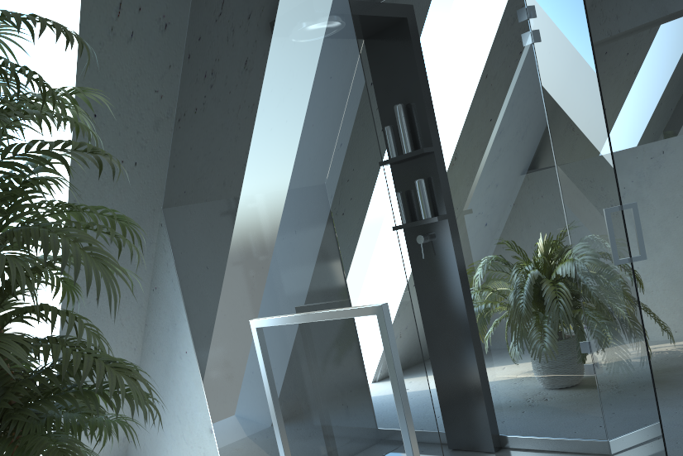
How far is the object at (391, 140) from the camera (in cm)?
325.8
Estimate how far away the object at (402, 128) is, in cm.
319.4
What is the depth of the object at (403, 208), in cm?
329.7
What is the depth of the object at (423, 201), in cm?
320.2
